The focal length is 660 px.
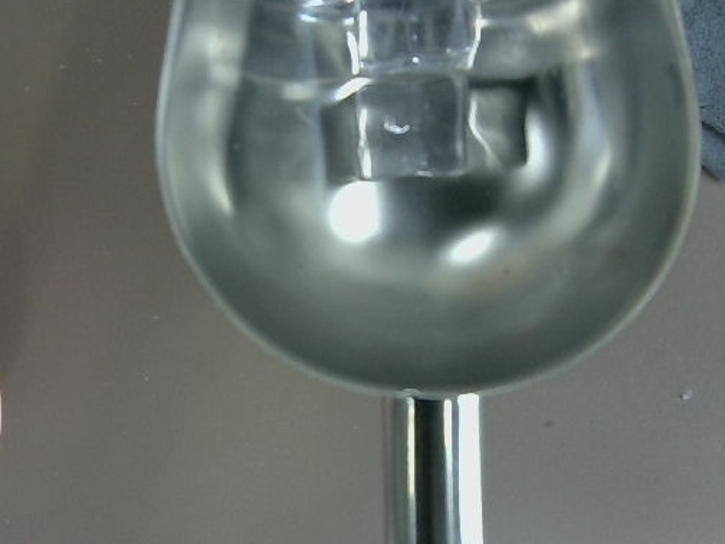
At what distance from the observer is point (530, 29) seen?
14.0 cm

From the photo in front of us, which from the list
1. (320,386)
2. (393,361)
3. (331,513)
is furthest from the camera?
(331,513)

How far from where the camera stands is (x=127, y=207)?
333 mm

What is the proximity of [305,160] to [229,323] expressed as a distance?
237 millimetres

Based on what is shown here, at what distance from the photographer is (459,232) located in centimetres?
13.7

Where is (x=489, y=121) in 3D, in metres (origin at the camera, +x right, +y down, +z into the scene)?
(0.026, -0.031, 0.137)

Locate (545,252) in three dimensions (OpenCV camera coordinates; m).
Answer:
(0.039, -0.004, 0.142)

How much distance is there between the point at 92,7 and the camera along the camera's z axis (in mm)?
295

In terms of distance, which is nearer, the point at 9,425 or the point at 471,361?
the point at 471,361

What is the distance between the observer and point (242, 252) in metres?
0.136

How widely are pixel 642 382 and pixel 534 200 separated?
276 millimetres

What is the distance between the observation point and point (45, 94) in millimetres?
310

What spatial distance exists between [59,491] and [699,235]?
39.1cm

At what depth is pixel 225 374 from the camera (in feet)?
1.222

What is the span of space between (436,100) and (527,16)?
32 millimetres

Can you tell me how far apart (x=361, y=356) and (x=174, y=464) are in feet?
1.019

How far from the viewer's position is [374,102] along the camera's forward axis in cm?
13.0

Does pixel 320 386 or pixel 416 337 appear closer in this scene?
pixel 416 337

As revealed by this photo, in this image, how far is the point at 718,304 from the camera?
36.0cm

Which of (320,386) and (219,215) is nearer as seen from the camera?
(219,215)

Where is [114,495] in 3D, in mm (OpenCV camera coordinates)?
(-149, 134, 404)

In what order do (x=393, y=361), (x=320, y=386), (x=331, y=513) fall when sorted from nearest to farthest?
1. (x=393, y=361)
2. (x=320, y=386)
3. (x=331, y=513)

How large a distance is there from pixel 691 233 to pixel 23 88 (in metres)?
0.337
